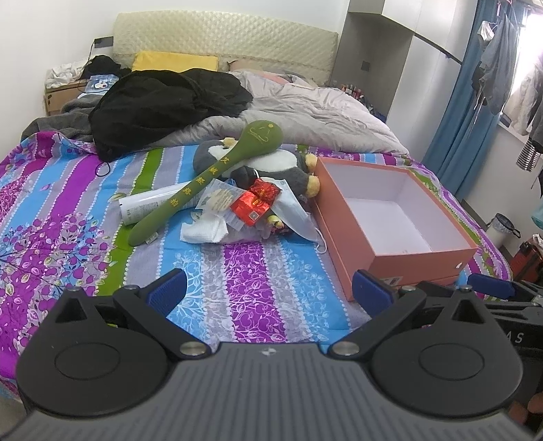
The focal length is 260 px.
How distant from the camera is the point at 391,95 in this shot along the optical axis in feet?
5.992

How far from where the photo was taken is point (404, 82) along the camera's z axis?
171.7cm

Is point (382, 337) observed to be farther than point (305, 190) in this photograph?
No

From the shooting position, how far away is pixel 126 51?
56.70 inches

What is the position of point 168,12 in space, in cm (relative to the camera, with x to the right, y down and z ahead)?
(-77.9, -155.9, 135.2)

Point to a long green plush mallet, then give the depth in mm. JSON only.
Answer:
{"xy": [215, 174], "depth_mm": 550}

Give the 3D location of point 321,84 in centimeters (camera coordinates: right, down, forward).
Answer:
(44.1, -118.6, 201.8)

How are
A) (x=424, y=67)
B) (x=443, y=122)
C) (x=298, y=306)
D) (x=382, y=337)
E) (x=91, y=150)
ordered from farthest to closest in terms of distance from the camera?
(x=443, y=122) > (x=424, y=67) > (x=91, y=150) > (x=298, y=306) > (x=382, y=337)

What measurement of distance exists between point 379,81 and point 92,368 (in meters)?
2.495

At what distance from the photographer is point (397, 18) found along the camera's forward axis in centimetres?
130.2

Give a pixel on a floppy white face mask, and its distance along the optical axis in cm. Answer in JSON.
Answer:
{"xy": [291, 215], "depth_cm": 52.1}

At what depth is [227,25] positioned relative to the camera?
1544mm

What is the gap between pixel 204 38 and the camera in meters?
1.568

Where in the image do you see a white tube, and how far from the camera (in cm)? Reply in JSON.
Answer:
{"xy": [149, 201], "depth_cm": 49.8}

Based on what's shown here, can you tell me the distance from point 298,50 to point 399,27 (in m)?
0.879

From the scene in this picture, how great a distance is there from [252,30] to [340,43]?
0.780 meters

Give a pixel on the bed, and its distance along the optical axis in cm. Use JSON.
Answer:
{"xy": [243, 281], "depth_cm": 45.0}

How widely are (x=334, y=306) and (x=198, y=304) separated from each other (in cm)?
23.1

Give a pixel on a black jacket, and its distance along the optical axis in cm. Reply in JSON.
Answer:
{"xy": [160, 104], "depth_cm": 65.6}

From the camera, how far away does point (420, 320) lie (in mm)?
79

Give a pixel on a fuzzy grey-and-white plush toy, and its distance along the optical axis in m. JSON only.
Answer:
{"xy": [270, 163], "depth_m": 0.600}

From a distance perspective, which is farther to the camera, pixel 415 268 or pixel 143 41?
pixel 143 41

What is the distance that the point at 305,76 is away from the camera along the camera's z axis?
194.5 cm
